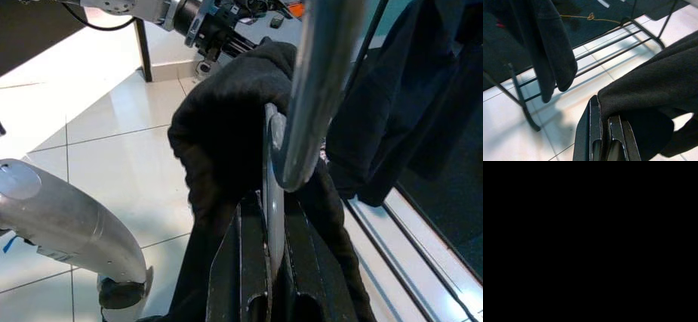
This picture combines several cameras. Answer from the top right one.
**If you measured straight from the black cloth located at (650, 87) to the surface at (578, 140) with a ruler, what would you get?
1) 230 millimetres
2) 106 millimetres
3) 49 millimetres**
3)

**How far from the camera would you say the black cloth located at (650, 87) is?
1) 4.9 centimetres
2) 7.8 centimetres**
2)

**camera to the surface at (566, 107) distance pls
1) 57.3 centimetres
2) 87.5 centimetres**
2)

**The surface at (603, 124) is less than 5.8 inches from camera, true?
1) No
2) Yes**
2)

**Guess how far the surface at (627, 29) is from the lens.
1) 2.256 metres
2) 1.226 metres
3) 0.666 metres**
2)

